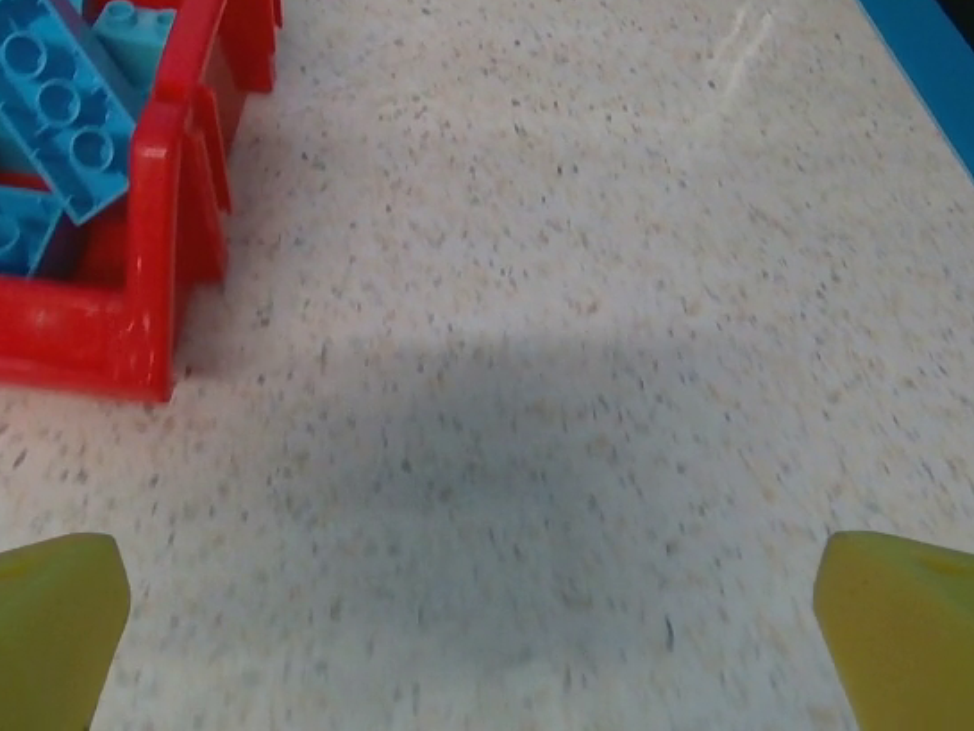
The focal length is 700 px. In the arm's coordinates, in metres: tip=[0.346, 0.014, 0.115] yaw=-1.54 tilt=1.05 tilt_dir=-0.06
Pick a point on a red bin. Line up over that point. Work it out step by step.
Red bin: at (179, 177)
Where the gripper would land: (402, 665)
Offset right in the image ≈ -0.062 m
Offset up in the image ≈ 0.092 m
Image right, in the arm's axes = (cos(yaw), sin(yaw)) = (cos(-1.54), sin(-1.54)) = (0.031, -1.000)
Image up, in the arm's axes = (-sin(yaw), cos(yaw)) = (1.000, 0.031)
Move = offset right × image right + offset up × image up = -0.062 × (0.031, -1.000) + 0.092 × (1.000, 0.031) = (0.090, 0.065) m
Target = tip + move = (0.346, 0.014) + (0.090, 0.065) = (0.436, 0.079) m
Distance to move = √(0.090² + 0.065²) = 0.111 m
Lined up before the move (within 0.02 m)? 0.111 ≥ 0.02, so no
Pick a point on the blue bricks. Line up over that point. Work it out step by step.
Blue bricks: at (36, 70)
Where the gripper would land: (402, 665)
Offset right in the image ≈ -0.116 m
Offset up in the image ≈ 0.144 m
Image right, in the arm's axes = (cos(yaw), sin(yaw)) = (cos(-1.54), sin(-1.54)) = (0.031, -1.000)
Image up, in the arm's axes = (-sin(yaw), cos(yaw)) = (1.000, 0.031)
Move = offset right × image right + offset up × image up = -0.116 × (0.031, -1.000) + 0.144 × (1.000, 0.031) = (0.140, 0.120) m
Target = tip + move = (0.346, 0.014) + (0.140, 0.120) = (0.486, 0.134) m
Distance to move = √(0.140² + 0.120²) = 0.184 m
Lined up before the move (within 0.02 m)? 0.184 ≥ 0.02, so no
